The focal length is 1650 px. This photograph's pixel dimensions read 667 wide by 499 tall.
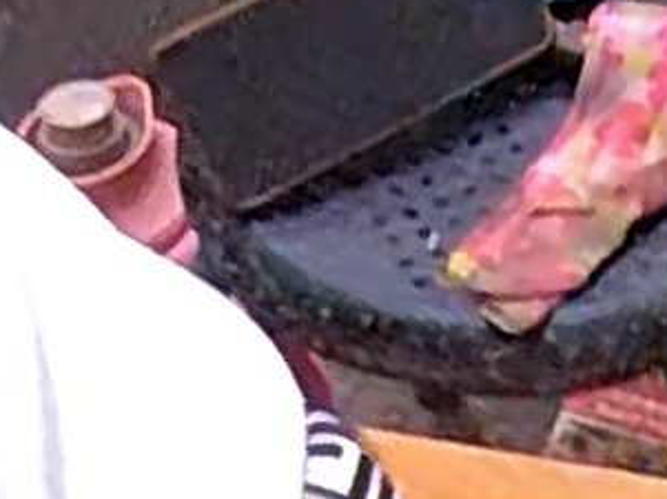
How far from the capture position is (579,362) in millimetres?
613

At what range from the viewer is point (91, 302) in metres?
0.236

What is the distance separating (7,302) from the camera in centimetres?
22.2

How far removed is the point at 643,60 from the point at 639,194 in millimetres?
62

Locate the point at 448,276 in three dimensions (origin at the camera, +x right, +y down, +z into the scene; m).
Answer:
(0.044, 0.010, 0.633)

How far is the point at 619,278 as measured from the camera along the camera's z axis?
600 millimetres

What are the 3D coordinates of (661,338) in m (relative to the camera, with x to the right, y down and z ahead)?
(0.121, 0.033, 0.605)

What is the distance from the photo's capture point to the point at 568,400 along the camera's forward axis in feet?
2.046

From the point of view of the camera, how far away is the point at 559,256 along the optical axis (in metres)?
0.618

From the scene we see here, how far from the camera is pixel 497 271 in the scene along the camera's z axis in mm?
626

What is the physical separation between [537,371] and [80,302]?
403 millimetres

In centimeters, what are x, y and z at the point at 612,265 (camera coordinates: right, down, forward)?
(10.2, 0.6, 60.2)

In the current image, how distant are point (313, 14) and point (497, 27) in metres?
0.089

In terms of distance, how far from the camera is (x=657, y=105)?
0.662 m

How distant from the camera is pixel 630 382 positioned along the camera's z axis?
61.1cm

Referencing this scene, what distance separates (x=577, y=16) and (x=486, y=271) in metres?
0.143

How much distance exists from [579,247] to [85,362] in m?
0.409
